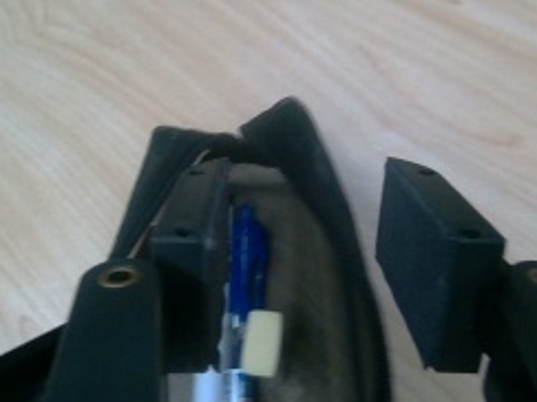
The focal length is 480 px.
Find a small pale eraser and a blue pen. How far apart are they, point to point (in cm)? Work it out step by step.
Small pale eraser: at (261, 343), depth ≈ 17.9 cm
Blue pen: at (244, 279), depth ≈ 20.8 cm
Gap across the image ≈ 1.9 cm
Depth gap = 20.8 − 17.9 = 2.9 cm
Distance = √(gap across the image² + depth gap²) = √(1.9² + 2.9²) = 3.5 cm
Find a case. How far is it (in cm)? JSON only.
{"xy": [310, 246], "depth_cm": 22.1}
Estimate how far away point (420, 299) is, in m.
0.08
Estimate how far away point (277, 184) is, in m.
0.24
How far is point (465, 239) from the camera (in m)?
0.07
